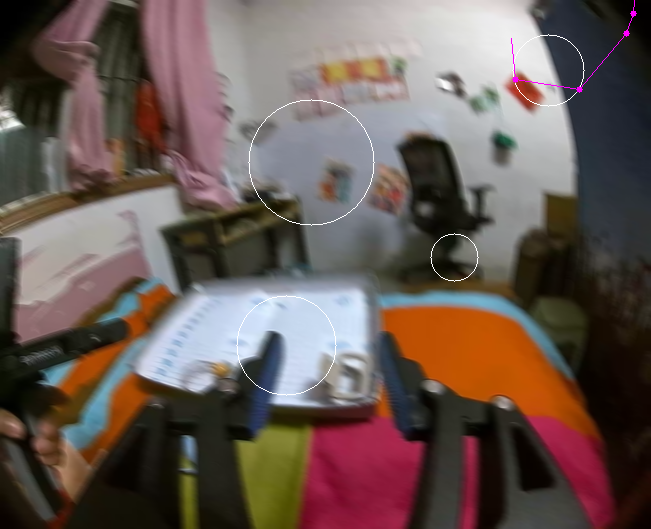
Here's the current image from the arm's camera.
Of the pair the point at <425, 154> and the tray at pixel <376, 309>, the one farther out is the point at <425, 154>.
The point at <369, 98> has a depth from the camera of 64.9 in.
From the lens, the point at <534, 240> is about 36.3 in away.
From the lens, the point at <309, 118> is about 71.9 in away.
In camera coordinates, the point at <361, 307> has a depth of 14.6 in.
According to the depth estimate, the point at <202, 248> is 43.1 in from the camera.
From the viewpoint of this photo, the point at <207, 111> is 48.0 in away.
